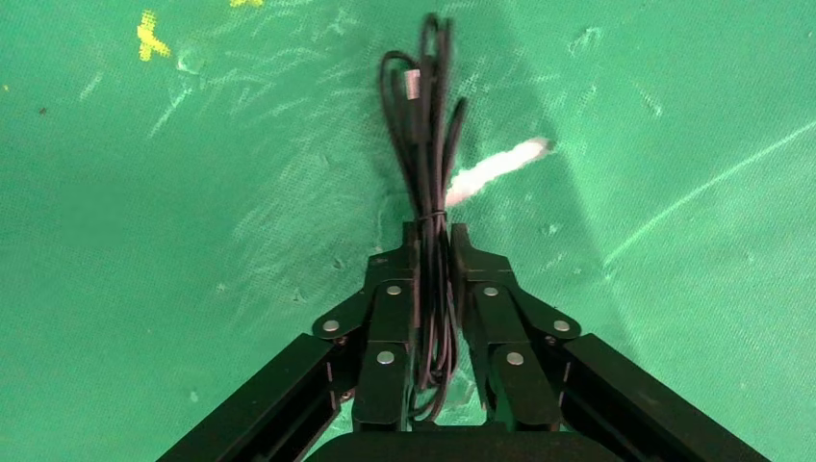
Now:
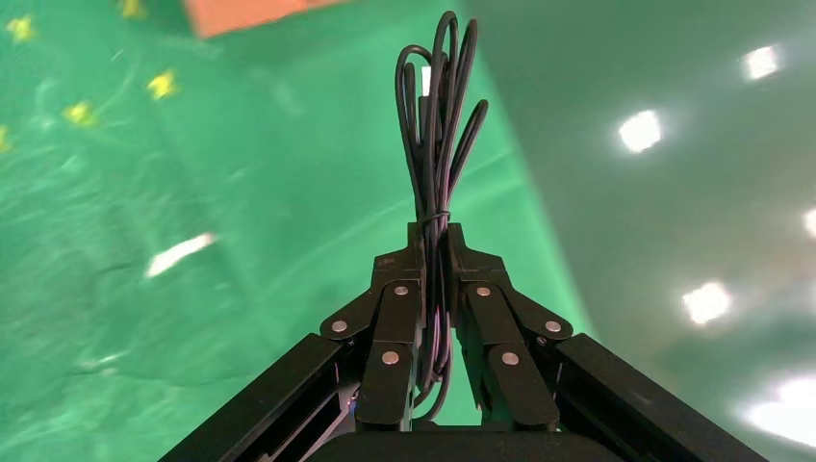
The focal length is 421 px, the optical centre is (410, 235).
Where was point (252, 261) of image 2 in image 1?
[605, 189]
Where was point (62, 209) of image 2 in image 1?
[330, 94]
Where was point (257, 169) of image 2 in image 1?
[618, 25]
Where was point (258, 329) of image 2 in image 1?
[608, 307]
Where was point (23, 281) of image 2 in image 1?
[283, 208]
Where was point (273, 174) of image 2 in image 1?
[645, 33]
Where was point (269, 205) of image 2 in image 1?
[637, 90]
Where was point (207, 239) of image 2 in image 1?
[536, 148]
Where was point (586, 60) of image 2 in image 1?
out of view
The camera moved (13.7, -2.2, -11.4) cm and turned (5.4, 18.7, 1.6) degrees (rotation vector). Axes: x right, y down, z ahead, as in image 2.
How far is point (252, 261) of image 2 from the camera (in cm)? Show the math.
Match in image 1: (605, 189)
Lens distortion: small
Without the rotation = (605, 189) rotated by (-5.4, -18.7, -1.6) degrees = (454, 228)
Parallax in x = 454 − 252 = 202 px
Pixels from centre = 454 − 410 = 44 px
Depth = (focal length × move right − pixels from centre × move ahead) ÷ parallax = (421 × 13.7 − 44 × (-11.4)) ÷ 202 = (5767.7 − (-501.6)) ÷ 202 = 6269.3 ÷ 202 = 31.0 cm
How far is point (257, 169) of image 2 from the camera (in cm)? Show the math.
Match in image 1: (618, 25)
Lens distortion: small
Without the rotation = (618, 25) rotated by (-5.4, -18.7, -1.6) degrees = (457, 86)
Parallax in x = 457 − 257 = 200 px
Pixels from centre = 457 − 410 = 47 px
Depth = (focal length × move right − pixels from centre × move ahead) ÷ parallax = (421 × 13.7 − 47 × (-11.4)) ÷ 200 = (5767.7 − (-535.8)) ÷ 200 = 6303.5 ÷ 200 = 31.5 cm
